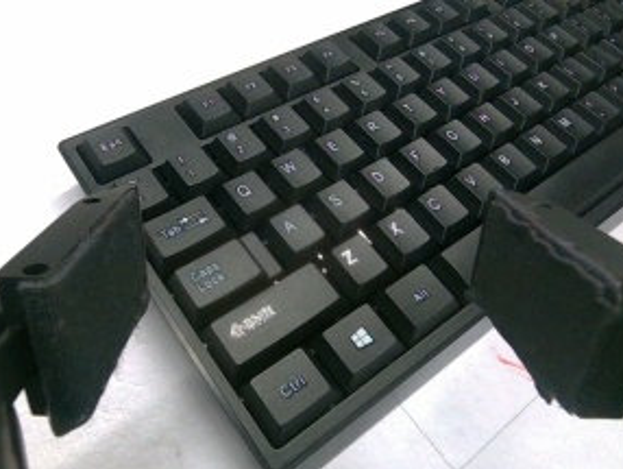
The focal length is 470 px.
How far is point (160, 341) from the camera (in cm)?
14.5
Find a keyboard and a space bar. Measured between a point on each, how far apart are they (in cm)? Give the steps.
Keyboard: at (314, 169), depth: about 15.8 cm
Space bar: at (600, 169), depth: about 17.6 cm
Gap in the image plane: about 10.8 cm
Depth gap = 17.6 - 15.8 = 1.8 cm
Straight-line distance = sqrt(gap in the image plane^2 + depth gap^2) = sqrt(10.8^2 + 1.8^2) = 10.9 cm
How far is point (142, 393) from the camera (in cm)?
13.6
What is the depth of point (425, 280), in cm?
14.2
